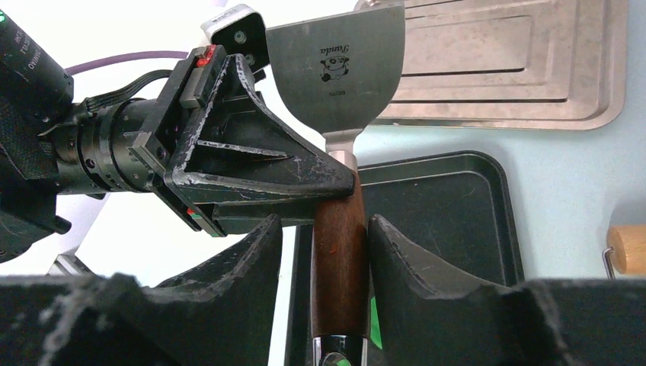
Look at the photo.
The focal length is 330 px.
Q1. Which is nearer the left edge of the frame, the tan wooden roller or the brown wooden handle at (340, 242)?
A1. the brown wooden handle

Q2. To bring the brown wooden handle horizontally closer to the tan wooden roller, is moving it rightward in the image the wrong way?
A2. no

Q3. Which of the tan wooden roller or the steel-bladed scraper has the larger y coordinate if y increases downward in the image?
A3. the tan wooden roller

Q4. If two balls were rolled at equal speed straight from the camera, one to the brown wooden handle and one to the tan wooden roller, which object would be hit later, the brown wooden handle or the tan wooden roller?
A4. the tan wooden roller

